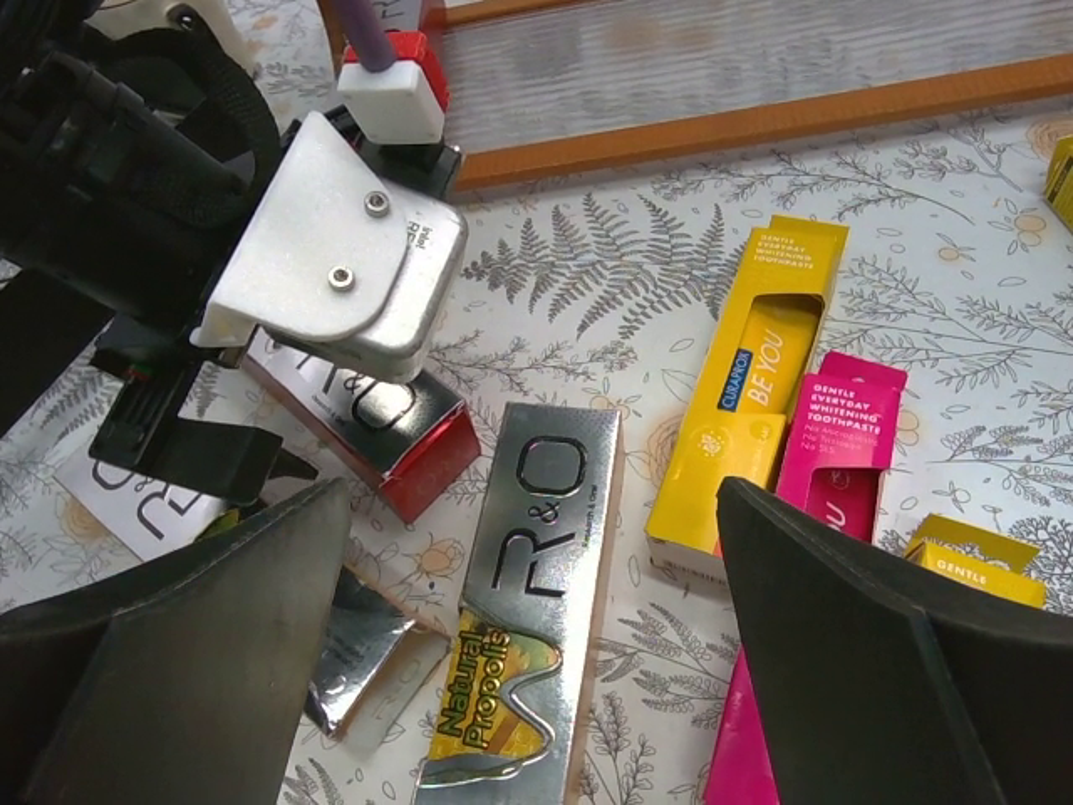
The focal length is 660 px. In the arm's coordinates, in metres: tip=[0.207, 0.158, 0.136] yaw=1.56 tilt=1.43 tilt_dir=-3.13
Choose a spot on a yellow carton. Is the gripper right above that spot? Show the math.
Yellow carton: pixel (746, 405)
Going straight down, the gripper lands at: (581, 599)
Error right in the picture ≈ 0.067 m
Error up in the picture ≈ 0.078 m
Picture right, in the arm's axes = (cos(yaw), sin(yaw)) = (cos(1.56), sin(1.56)) = (0.011, 1.000)
Picture up, in the arm's axes = (-sin(yaw), cos(yaw)) = (-1.000, 0.011)
Move = error right × picture right + error up × picture up = 0.067 × (0.011, 1.000) + 0.078 × (-1.000, 0.011) = (-0.077, 0.068) m
New position = tip + move = (0.207, 0.158) + (-0.077, 0.068) = (0.130, 0.226) m
Length of the move = √((-0.077)² + 0.068²) = 0.103 m
Lined up (within 0.02 m)? 0.103 ≥ 0.02, so no
